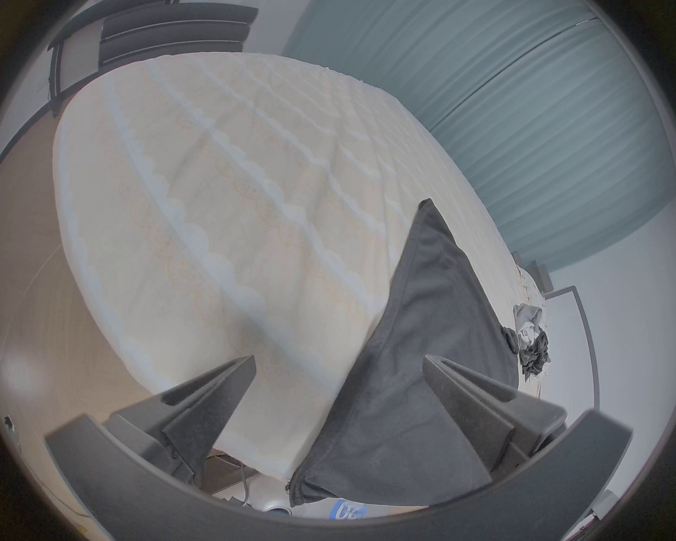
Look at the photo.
Input: depth from camera for the spot at pixel (244, 349)
(in centimetres)
Output: 9.9 cm
Input: Depth of the spot at pixel (411, 310) from the viewer in centimetres?
Output: 18.0 cm
Input: Who is nearer to the camera, the spot at pixel (264, 252) or the spot at pixel (493, 248)?
Output: The spot at pixel (264, 252)
